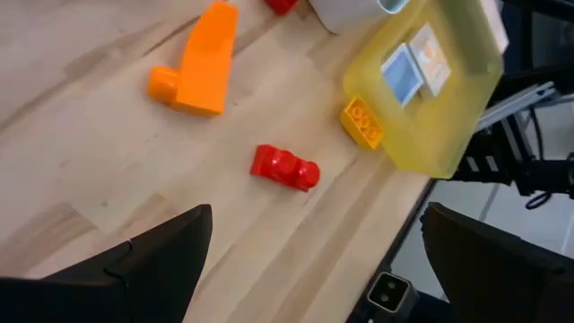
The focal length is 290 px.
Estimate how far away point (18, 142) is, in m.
0.196
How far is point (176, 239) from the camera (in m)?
0.080
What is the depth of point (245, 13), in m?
0.288
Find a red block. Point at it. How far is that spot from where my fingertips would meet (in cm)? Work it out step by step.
Where the fingertips would meet: pixel (316, 215), depth ~ 11.0 cm
Red block: pixel (284, 168), depth ~ 27.0 cm
Ahead = object depth - fingertip depth = 27.0 - 11.0 = 16.0 cm
Right of the fingertips ~ -1.5 cm
Down from the fingertips ~ -1.5 cm
Total distance = sqrt(ahead**2 + right**2 + down**2) = sqrt(16.0**2 + (-1.5)**2 + (-1.5)**2) = 16.1 cm
